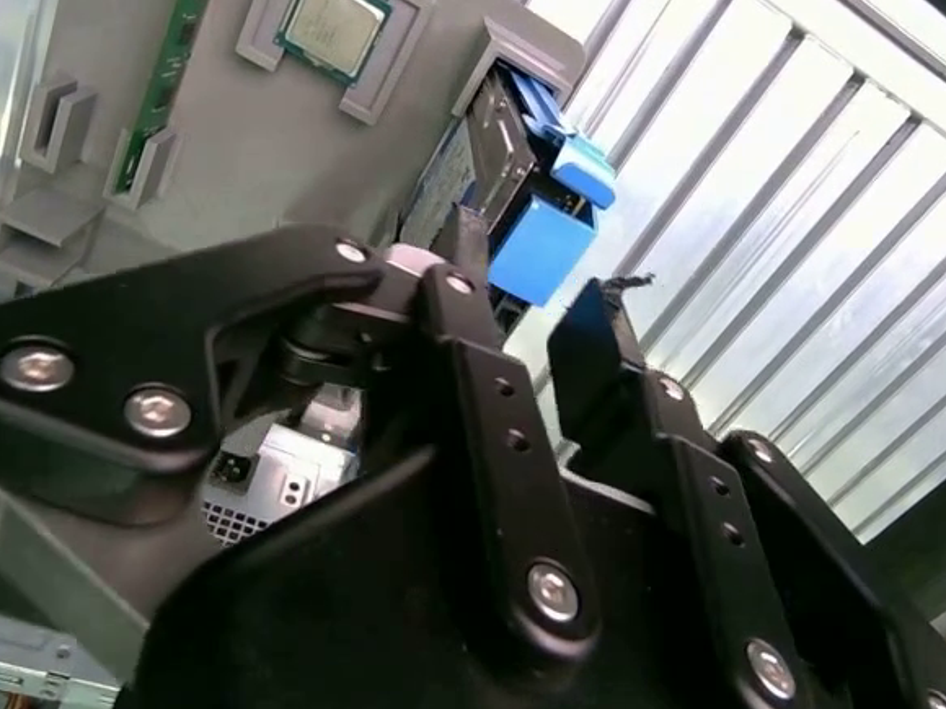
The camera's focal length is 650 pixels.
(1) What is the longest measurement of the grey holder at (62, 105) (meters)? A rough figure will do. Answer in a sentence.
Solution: The object referred to as the grey holder at (62, 105) is roughly 0.04 meters long.
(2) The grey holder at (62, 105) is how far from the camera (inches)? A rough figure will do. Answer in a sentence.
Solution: The grey holder at (62, 105) is at a depth of 11 inches.
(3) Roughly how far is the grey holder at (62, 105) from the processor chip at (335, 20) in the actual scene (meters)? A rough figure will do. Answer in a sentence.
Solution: The processor chip at (335, 20) lies at a distance from the grey holder at (62, 105) of about 0.12 meters.
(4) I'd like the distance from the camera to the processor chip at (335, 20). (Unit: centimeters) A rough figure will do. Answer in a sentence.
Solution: The camera is separated from the processor chip at (335, 20) by 26 centimeters.
